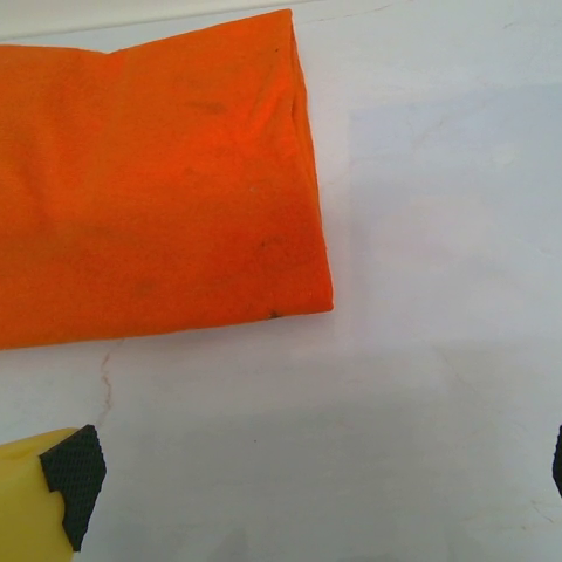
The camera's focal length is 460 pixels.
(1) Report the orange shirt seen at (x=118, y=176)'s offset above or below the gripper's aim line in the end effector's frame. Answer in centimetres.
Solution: In the gripper's own frame, the vertical correction needed to align with the orange shirt seen at (x=118, y=176) is 2.2cm up.
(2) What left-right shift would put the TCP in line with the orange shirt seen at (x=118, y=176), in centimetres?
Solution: For the fingers to line up with the orange shirt seen at (x=118, y=176), the hand should shift 9.7cm left.
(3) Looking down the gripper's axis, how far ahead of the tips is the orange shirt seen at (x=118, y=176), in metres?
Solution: The orange shirt seen at (x=118, y=176) lies ahead of the gripper tips, along the gripper axis, by 0.148m.
